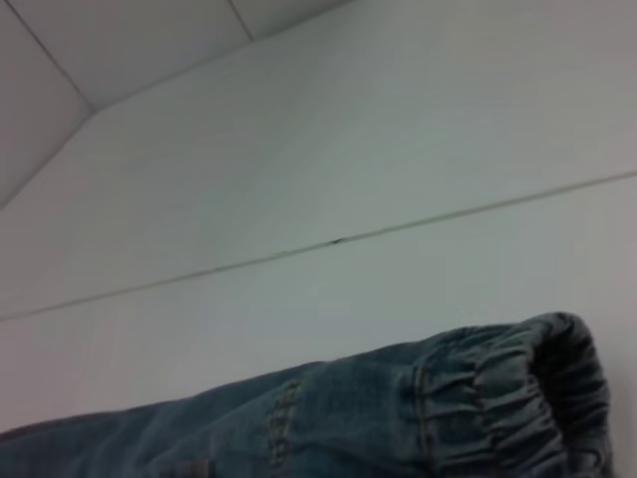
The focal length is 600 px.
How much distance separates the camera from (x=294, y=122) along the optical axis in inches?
25.15

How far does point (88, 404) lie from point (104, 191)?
0.415 m

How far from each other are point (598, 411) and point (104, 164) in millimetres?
796

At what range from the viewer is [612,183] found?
1.090ft

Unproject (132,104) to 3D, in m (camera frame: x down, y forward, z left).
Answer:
(-0.240, 1.067, 0.337)

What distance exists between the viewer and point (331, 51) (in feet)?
2.506

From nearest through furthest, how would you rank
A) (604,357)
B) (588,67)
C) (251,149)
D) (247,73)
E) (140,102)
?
(604,357) < (588,67) < (251,149) < (247,73) < (140,102)

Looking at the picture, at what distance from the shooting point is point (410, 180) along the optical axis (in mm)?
437

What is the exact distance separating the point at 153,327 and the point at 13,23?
0.800 m

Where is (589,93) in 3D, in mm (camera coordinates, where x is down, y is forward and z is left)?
(-100, 411, -179)

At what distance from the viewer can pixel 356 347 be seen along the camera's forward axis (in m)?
0.333

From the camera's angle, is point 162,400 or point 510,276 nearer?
point 510,276

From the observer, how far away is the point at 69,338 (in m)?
0.515

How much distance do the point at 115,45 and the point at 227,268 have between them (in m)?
0.711

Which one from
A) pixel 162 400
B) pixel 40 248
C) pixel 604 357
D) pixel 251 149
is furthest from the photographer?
pixel 40 248

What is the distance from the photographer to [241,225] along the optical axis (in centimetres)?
51.7

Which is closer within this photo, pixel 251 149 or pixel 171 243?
pixel 171 243

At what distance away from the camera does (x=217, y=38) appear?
0.977 m

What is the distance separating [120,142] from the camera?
0.916 meters

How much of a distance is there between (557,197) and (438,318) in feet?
0.332

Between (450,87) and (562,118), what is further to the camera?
(450,87)

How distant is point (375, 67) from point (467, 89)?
0.167 metres

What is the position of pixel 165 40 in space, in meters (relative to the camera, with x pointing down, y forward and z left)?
(-0.330, 0.999, 0.261)
